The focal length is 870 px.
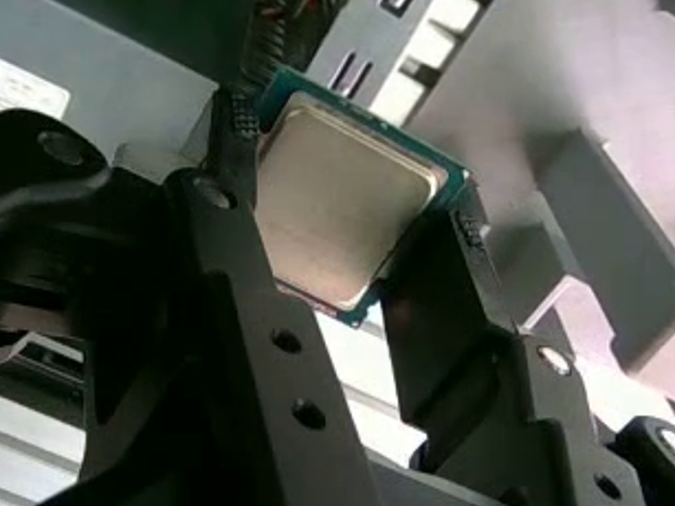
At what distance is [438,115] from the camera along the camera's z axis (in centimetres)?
37.0

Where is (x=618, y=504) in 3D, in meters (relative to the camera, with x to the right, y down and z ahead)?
(0.030, 0.027, 0.094)

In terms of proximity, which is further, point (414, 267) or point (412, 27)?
point (412, 27)

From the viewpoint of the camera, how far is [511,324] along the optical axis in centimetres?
12.8

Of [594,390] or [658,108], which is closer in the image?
[658,108]

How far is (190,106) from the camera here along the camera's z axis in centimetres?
20.5

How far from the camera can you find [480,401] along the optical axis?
122 mm

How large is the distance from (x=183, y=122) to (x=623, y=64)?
22.2 cm

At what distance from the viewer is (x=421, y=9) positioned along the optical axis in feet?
0.59

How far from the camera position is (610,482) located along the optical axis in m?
0.10

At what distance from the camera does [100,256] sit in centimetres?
10.4

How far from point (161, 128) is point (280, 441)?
5.69 inches

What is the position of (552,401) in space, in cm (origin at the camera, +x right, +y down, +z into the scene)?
(2.7, 1.9, 11.1)

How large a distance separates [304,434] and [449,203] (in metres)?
0.08

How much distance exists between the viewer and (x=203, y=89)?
0.665 ft

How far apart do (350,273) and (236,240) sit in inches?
2.17

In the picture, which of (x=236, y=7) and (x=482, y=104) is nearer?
(x=236, y=7)

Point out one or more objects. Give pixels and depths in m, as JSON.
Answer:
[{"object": "cpu", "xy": [328, 192], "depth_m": 0.147}]
